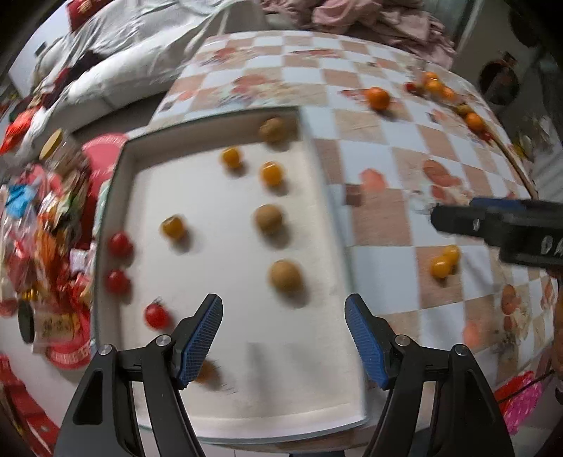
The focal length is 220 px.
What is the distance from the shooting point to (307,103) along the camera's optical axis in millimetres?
246

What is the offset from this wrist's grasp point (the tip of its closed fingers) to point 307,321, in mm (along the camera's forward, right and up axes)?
(28, 18, -28)

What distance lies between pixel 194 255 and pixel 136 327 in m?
0.089

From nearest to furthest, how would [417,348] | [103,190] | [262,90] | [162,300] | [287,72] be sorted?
[417,348] → [162,300] → [262,90] → [287,72] → [103,190]

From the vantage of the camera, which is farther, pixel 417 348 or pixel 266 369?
pixel 266 369

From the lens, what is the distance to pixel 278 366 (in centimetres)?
14.6

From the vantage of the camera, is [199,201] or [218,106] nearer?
[199,201]

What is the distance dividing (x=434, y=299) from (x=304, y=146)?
203mm

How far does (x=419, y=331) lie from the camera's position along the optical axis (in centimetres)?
15.9

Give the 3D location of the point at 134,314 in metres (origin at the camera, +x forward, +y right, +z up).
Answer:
(0.154, -0.135, -0.067)

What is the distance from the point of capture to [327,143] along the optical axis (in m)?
0.222

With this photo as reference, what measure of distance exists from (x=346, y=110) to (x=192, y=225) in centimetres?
23.8

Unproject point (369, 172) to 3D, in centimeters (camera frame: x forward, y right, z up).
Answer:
(21.0, 9.1, 7.2)

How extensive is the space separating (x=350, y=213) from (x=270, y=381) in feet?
0.527

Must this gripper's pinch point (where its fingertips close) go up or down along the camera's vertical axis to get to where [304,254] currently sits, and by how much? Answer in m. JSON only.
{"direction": "up", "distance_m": 0.023}

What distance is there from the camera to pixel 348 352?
0.489 ft

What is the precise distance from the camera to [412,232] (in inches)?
7.47

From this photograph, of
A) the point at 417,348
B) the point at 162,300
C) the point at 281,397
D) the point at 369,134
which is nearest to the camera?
the point at 417,348

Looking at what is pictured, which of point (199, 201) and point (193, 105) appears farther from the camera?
point (193, 105)

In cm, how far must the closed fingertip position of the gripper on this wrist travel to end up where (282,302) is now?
3.5

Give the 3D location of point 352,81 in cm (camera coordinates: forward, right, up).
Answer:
(27.2, 11.1, 25.9)

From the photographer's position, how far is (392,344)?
7.1cm

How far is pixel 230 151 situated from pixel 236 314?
0.145m

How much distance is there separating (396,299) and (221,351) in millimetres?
153

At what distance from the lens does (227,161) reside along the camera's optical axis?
0.191 m

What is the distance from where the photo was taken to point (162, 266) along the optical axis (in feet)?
0.556

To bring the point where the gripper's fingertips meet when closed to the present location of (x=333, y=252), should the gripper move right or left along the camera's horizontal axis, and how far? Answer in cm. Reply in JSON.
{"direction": "right", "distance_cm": 3.9}
